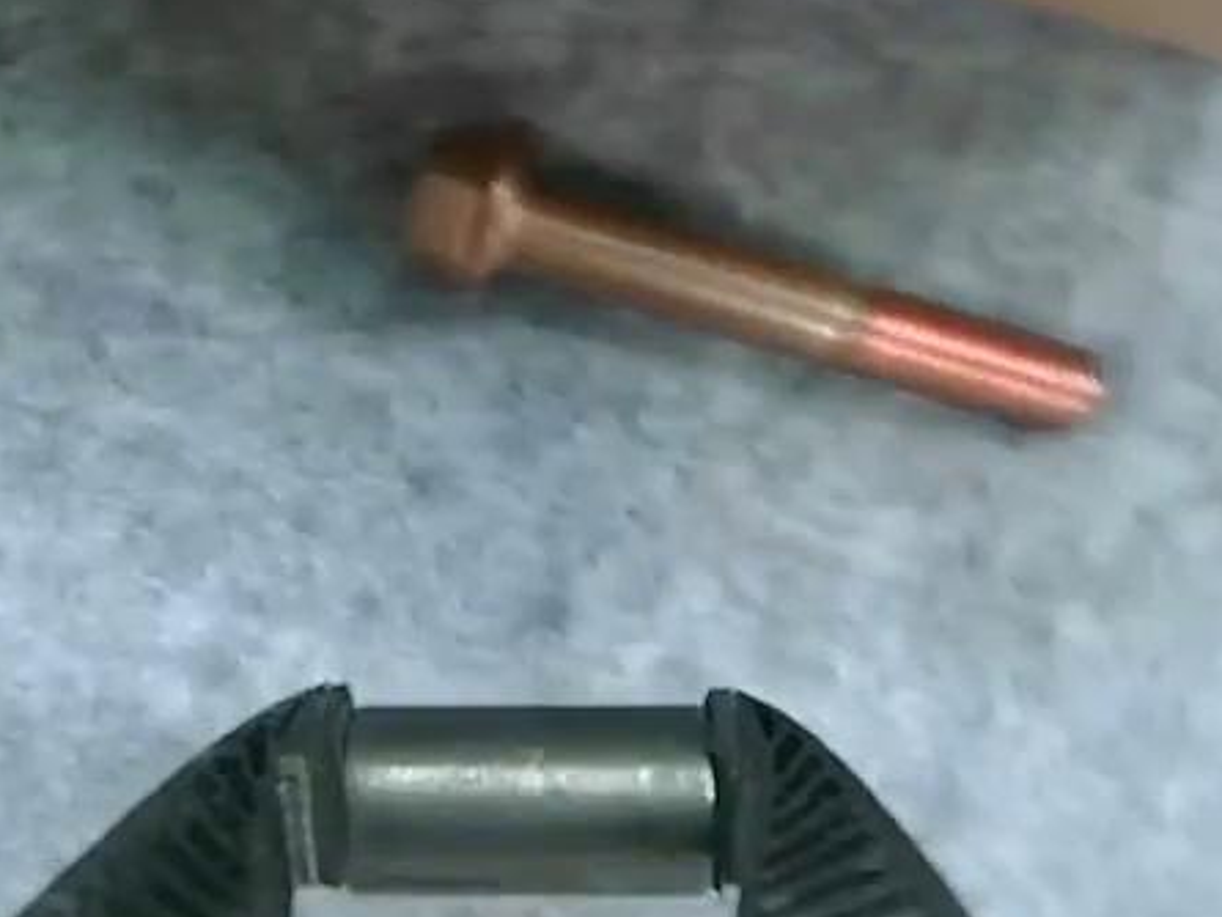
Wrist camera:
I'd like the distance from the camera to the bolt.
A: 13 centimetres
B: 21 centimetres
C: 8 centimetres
A
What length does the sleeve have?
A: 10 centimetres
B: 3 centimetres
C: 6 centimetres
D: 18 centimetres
B
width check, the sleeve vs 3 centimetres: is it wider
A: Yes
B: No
B
